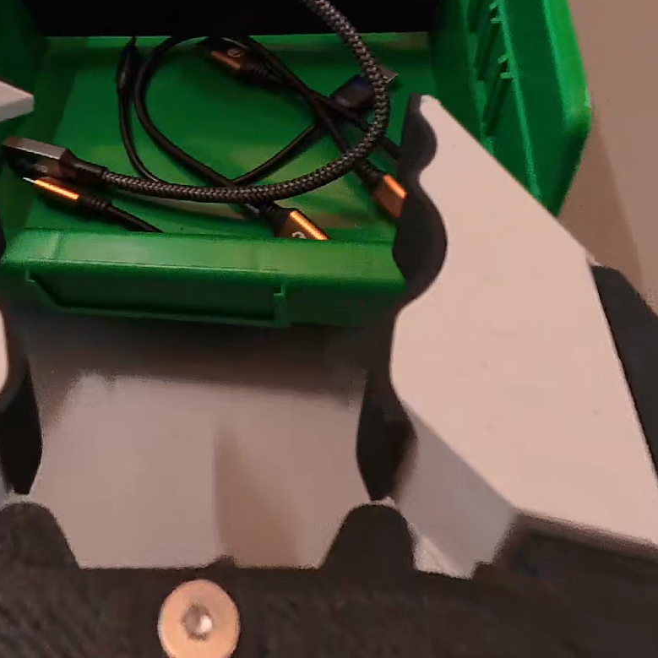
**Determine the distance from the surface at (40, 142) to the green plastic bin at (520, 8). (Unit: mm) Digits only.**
198

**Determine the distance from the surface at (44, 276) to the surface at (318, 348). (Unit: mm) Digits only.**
94

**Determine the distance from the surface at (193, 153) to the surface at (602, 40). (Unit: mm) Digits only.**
184

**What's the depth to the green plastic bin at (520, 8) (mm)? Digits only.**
186

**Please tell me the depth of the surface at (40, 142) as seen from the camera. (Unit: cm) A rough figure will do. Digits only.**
27

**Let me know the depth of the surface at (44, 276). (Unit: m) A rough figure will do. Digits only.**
0.20

